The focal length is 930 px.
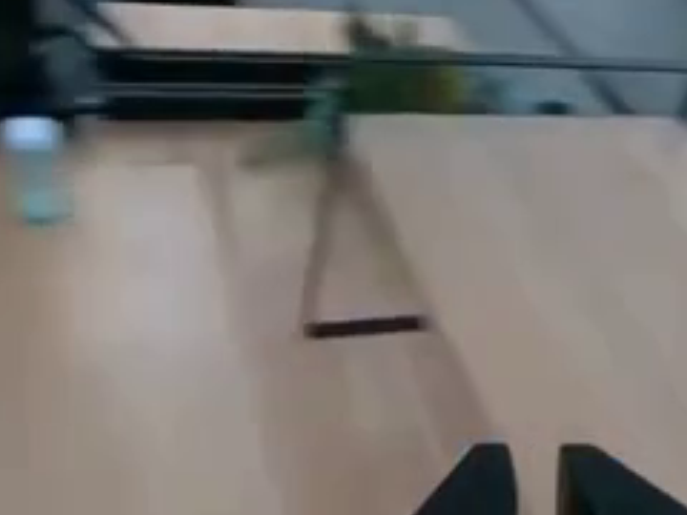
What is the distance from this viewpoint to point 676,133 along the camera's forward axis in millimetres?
502

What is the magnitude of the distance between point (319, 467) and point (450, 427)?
81mm

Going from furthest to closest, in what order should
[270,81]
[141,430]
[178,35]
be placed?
[178,35]
[270,81]
[141,430]

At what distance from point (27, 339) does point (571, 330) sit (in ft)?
1.015

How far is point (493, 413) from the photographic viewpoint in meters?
0.318

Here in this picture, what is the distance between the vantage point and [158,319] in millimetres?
549

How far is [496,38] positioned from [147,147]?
8.252ft

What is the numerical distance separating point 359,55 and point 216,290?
187 millimetres

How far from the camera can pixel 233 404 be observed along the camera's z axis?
0.503m

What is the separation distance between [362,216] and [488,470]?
0.566 meters

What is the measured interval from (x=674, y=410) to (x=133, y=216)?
0.400 meters

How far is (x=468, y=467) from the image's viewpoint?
95 millimetres

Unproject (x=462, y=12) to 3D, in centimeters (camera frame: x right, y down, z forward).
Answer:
(40.8, -81.8, 315.7)

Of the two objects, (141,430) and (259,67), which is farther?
(259,67)

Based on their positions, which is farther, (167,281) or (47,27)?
(47,27)

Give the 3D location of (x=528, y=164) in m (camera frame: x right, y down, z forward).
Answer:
(0.092, -0.046, 0.454)

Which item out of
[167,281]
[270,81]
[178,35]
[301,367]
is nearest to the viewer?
[301,367]

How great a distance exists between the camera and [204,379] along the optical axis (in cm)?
51.6

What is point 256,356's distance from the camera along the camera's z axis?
0.535 m

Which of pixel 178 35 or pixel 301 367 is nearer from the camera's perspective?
pixel 301 367

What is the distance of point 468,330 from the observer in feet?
1.154

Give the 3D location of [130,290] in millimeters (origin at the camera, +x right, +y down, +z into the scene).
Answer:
(-125, 21, 566)

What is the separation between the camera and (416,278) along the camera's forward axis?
1.233 feet
